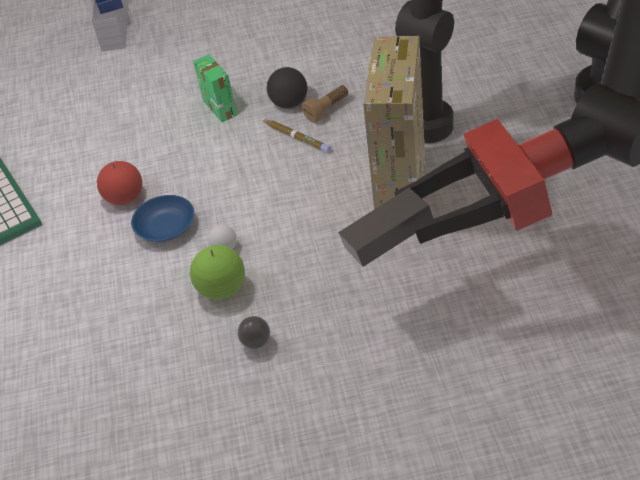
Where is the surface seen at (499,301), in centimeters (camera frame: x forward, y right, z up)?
(130.4, 23.6, -8.1)

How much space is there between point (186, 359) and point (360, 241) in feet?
0.931

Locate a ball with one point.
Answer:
(253, 332)

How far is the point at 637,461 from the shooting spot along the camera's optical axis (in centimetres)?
112.4

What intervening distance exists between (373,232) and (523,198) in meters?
0.186

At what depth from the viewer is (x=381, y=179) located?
1362 mm

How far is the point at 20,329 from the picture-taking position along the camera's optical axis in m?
1.365

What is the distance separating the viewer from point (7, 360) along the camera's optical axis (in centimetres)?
133.0

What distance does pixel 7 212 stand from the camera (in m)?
1.507

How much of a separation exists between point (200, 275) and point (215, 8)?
0.722 meters

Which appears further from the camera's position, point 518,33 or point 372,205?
point 518,33

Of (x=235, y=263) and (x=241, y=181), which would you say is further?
(x=241, y=181)

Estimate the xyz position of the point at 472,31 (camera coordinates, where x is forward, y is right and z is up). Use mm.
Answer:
(1716, 264, 361)

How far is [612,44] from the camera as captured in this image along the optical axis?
1.287m

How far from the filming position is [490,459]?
3.763 feet

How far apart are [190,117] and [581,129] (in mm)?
689

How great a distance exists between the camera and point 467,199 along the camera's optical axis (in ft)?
4.721

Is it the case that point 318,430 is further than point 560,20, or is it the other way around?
point 560,20
